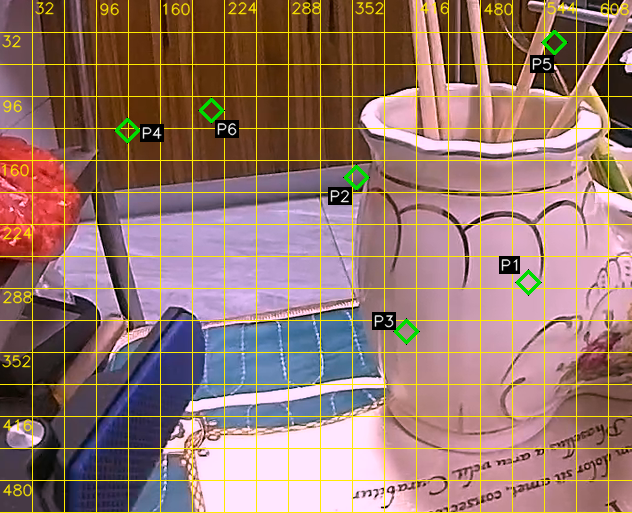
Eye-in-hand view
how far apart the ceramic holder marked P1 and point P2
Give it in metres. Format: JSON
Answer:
{"value_m": 1.56}
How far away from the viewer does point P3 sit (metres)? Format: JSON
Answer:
{"value_m": 0.19}
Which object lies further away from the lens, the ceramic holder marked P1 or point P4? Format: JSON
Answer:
{"value": "point P4"}
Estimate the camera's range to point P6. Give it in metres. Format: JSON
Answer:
{"value_m": 1.56}
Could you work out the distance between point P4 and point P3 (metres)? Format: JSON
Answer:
{"value_m": 1.53}
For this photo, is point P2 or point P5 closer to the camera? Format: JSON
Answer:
{"value": "point P5"}
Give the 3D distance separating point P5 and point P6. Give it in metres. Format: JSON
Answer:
{"value_m": 0.95}
